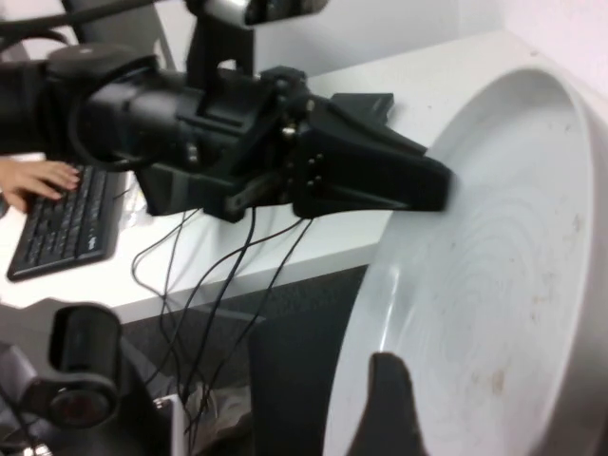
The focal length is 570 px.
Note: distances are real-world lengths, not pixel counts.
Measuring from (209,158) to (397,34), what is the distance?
37.85 inches

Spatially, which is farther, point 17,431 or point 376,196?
point 17,431

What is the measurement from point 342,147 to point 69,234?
2.202 feet

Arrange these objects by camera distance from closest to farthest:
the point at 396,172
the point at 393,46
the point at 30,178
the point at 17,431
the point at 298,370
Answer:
1. the point at 396,172
2. the point at 17,431
3. the point at 298,370
4. the point at 30,178
5. the point at 393,46

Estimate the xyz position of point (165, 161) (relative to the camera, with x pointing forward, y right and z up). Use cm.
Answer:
(29.6, -7.0, 4.1)

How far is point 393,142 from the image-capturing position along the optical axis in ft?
0.893

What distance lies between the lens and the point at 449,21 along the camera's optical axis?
113.7cm

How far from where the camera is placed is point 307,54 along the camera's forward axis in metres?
1.142

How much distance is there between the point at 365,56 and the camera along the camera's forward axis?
1158 millimetres

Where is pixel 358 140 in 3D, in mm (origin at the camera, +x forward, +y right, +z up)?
(267, 26, 47)

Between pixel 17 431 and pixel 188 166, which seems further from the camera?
pixel 17 431

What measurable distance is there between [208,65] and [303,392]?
44.9 cm

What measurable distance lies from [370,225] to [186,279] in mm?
245

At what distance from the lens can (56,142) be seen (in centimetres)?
32.7

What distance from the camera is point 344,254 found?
720 mm

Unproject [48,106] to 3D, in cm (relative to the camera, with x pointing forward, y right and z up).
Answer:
(31.9, -13.9, 7.4)

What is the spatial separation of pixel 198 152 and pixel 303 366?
1.449ft

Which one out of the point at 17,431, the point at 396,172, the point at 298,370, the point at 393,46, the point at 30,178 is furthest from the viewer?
the point at 393,46

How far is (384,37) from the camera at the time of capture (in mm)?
1139

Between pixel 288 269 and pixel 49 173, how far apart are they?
17.89 inches

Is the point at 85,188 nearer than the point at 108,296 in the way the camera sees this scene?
No

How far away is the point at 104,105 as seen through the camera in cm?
30.5

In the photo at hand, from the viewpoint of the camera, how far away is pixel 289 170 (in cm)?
27.5
